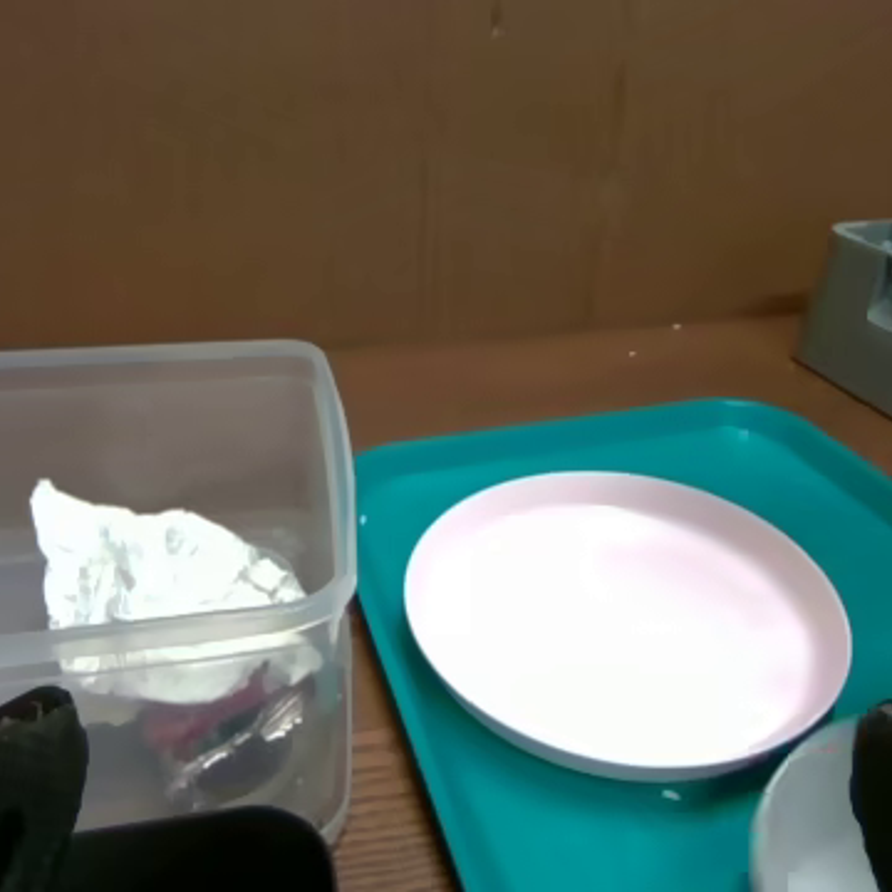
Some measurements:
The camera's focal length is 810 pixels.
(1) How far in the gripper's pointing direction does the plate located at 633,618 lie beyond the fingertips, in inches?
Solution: ~8.6 in.
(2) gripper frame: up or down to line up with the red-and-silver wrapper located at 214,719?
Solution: Down.
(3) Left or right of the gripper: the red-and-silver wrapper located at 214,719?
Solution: Left.
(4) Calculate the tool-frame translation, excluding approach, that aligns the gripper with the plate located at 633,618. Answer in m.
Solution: 0.071 m right, 0.153 m down.
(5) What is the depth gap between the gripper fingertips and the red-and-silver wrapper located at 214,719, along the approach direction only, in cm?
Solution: ~9.6 cm.
